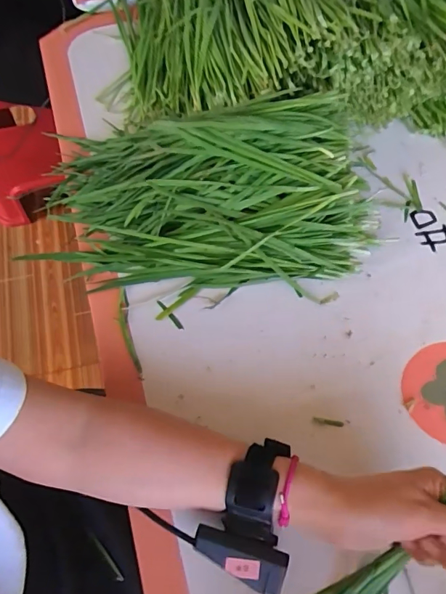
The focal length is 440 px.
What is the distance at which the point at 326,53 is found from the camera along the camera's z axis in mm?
460

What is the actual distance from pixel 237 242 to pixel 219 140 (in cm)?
10.4

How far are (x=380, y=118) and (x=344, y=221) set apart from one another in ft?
0.580

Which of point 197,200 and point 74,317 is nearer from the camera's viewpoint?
point 197,200

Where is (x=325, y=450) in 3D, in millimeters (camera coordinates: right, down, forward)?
(88, 133, 381)

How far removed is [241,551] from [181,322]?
203 millimetres

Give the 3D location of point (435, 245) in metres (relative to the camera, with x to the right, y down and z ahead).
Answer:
(0.226, -0.055, 0.470)

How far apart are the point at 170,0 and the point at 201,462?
1.931 feet

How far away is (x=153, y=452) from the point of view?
1.092ft

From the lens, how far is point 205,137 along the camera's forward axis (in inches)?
17.31

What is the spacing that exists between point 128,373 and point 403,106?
1.407ft

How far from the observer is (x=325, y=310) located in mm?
436

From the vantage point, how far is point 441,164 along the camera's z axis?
1.686ft

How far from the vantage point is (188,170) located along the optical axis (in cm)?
44.7

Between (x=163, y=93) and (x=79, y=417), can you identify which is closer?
(x=79, y=417)

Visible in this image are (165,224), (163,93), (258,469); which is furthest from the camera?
(163,93)

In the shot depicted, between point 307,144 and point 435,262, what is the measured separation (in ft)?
0.595

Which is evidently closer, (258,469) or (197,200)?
(258,469)

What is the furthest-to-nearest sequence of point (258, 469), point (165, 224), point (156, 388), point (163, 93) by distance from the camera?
point (163, 93), point (165, 224), point (156, 388), point (258, 469)

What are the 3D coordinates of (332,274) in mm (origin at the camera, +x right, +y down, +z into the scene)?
(110, -23, 446)

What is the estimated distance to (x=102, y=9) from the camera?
2.095 ft

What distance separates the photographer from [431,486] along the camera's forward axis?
303 millimetres

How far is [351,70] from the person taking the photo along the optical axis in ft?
1.524
